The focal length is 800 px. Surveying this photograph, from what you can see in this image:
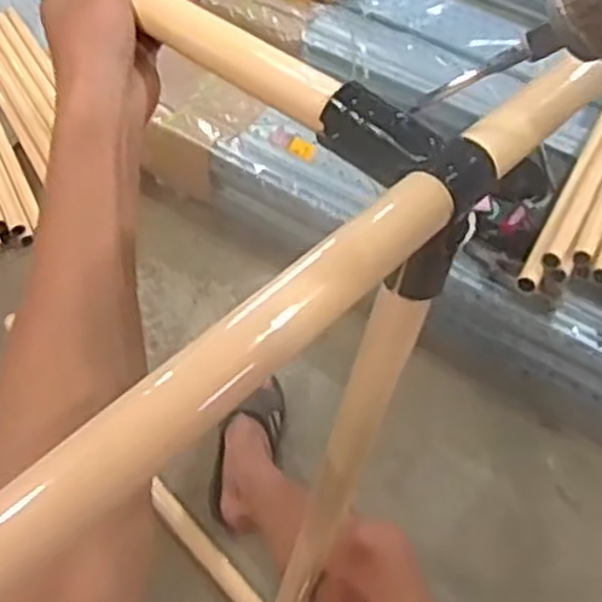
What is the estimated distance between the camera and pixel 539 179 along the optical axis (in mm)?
1410

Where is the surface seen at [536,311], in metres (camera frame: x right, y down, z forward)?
(0.343, 0.010, 1.252)

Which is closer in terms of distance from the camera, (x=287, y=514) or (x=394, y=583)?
(x=394, y=583)

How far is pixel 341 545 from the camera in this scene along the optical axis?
70.2 centimetres

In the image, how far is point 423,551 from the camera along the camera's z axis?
115.6 centimetres

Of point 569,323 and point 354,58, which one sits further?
point 354,58

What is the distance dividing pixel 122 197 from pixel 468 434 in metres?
0.974

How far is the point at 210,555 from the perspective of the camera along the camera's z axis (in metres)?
1.091

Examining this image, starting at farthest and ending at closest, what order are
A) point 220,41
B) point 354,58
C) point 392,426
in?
point 354,58 > point 392,426 > point 220,41

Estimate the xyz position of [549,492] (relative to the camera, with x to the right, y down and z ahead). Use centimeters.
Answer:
(35.3, 27.0, 126.2)

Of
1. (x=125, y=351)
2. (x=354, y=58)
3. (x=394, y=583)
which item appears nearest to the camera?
(x=125, y=351)

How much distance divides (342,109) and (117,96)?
121 mm

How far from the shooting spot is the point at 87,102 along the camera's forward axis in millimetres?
400

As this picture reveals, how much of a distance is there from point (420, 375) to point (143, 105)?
917 millimetres

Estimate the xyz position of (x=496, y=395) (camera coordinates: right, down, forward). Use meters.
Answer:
(0.301, 0.143, 1.339)

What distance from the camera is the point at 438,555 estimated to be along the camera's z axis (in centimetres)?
116.7

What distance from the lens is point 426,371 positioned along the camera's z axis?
1285mm

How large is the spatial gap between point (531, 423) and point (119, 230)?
3.504 feet

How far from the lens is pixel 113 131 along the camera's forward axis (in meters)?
0.404

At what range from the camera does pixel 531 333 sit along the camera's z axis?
49.36 inches

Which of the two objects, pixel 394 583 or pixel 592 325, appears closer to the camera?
pixel 394 583

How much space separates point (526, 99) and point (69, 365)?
0.244m

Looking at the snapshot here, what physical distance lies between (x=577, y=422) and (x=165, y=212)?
2.497ft
